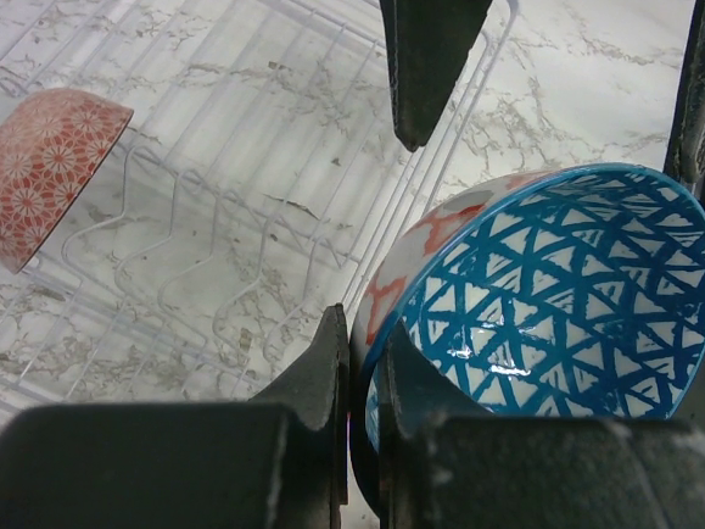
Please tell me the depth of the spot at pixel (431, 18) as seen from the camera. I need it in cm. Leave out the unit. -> 16.3
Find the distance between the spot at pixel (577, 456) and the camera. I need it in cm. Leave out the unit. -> 3.2
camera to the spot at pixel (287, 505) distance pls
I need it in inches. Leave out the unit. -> 1.6
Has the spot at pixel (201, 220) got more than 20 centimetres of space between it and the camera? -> Yes.
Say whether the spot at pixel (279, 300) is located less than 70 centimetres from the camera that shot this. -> Yes.
